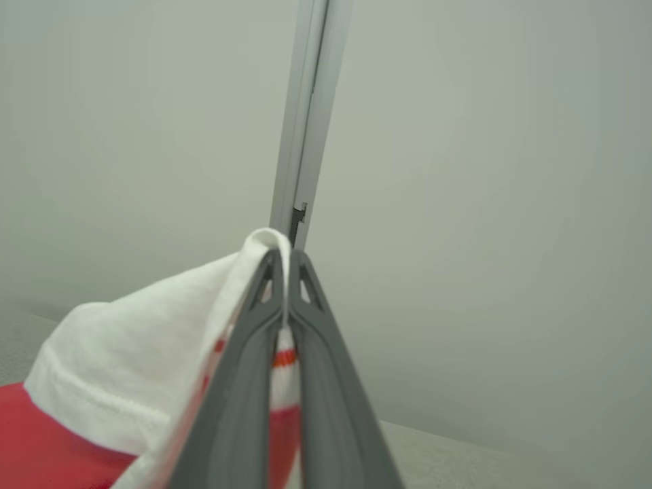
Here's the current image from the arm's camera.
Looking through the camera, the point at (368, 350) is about 24.3 in away.
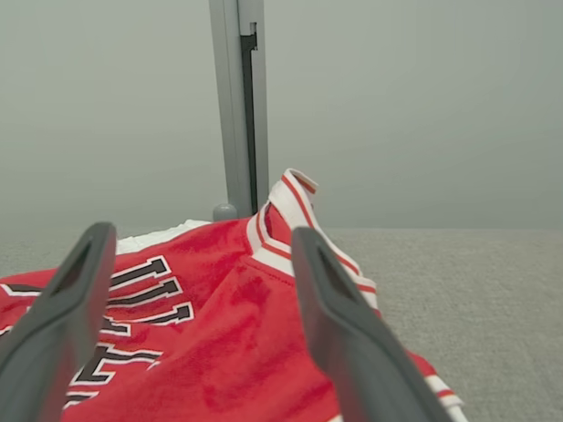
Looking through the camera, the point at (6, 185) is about 27.2 in away.
